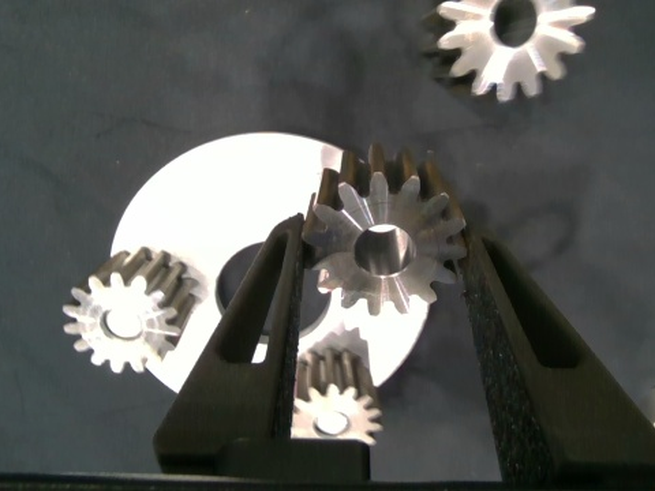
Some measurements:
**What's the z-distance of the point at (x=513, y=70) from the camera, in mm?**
Approx. 145 millimeters

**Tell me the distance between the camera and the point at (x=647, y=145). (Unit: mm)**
Approx. 189 millimeters

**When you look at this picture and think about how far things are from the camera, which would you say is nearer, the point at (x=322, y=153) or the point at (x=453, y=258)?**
The point at (x=453, y=258)

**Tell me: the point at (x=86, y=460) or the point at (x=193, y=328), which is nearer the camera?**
The point at (x=193, y=328)

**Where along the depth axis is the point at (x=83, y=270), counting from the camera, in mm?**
Approx. 196 millimeters

